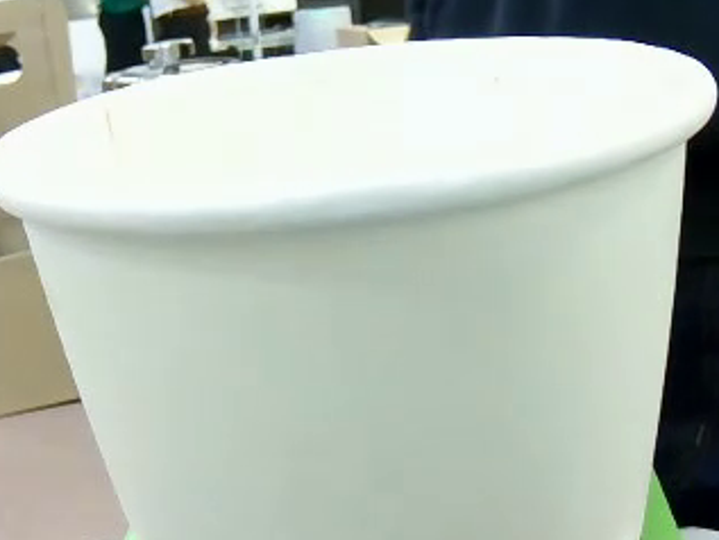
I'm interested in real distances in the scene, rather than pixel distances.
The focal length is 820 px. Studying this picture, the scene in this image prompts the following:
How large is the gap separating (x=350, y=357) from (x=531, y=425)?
20 millimetres

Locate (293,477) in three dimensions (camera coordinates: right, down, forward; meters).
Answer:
(-0.006, 0.020, 0.076)

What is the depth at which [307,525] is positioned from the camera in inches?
3.10

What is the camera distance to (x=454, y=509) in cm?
7.8

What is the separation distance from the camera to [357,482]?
0.076 meters

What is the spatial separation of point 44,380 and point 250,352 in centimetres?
41.3

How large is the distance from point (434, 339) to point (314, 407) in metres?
0.012

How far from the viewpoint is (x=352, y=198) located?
0.062m

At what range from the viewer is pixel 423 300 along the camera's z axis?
0.220ft

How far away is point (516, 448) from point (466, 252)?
2.2 cm

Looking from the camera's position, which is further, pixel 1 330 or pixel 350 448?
pixel 1 330

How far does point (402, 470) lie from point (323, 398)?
1.1cm

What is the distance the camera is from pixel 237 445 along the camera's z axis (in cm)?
7.6

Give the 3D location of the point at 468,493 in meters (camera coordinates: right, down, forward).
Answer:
(0.010, 0.021, 0.077)

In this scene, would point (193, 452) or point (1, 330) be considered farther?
point (1, 330)

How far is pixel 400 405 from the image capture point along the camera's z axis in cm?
7.2

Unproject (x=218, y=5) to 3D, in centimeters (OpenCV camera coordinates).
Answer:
(-88.9, -166.3, 499.5)

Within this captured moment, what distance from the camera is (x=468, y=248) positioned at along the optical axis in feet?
0.216

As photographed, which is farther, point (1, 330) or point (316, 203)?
point (1, 330)

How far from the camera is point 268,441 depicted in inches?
2.93

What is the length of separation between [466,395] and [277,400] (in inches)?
0.65
